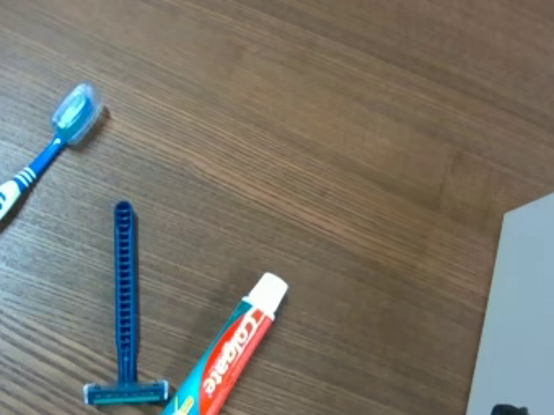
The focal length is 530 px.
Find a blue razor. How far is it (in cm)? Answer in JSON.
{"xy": [131, 391], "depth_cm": 28.2}
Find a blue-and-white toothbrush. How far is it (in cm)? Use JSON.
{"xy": [77, 113], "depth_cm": 30.4}
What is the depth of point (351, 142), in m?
0.356
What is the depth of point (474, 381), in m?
0.326
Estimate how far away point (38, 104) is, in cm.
32.4
